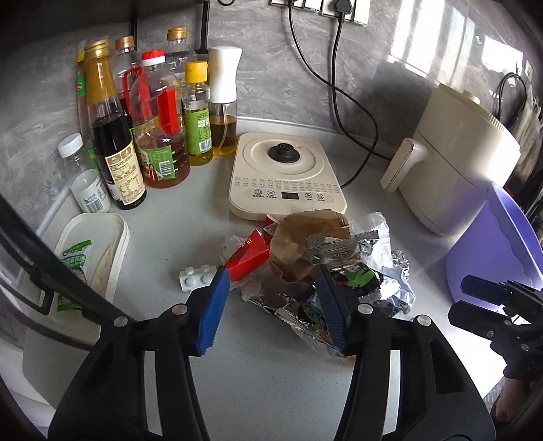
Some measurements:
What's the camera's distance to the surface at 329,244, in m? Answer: 0.188 m.
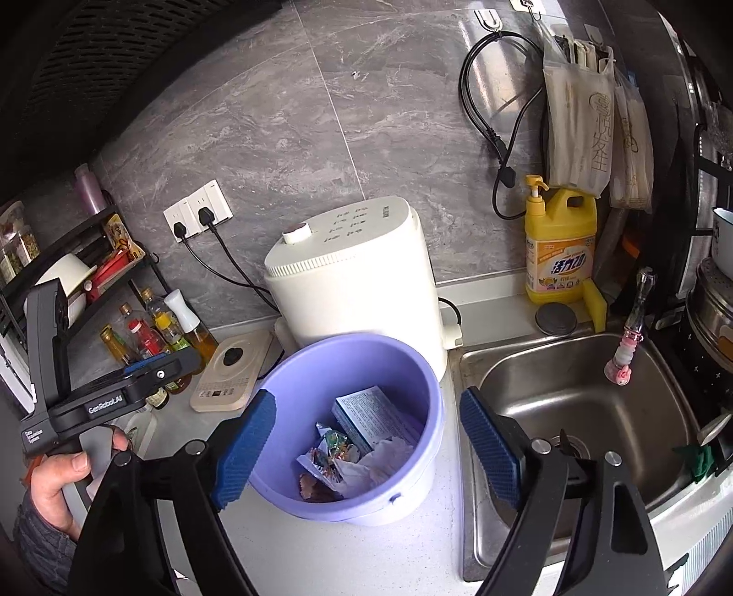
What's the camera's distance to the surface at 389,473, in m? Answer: 0.221 m.
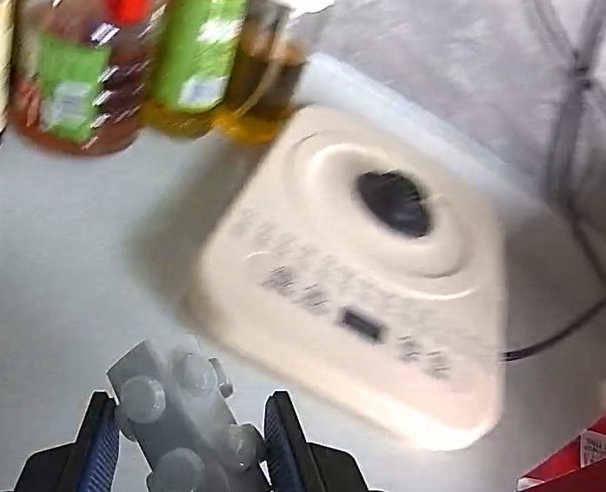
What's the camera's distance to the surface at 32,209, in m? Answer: 0.254 m.
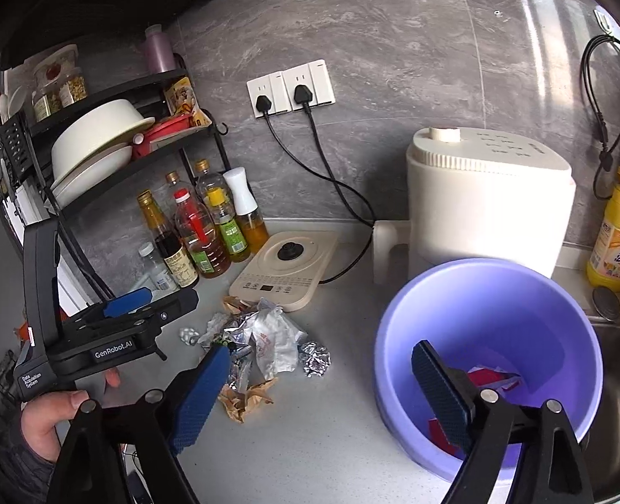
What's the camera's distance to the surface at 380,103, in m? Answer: 0.375 m.
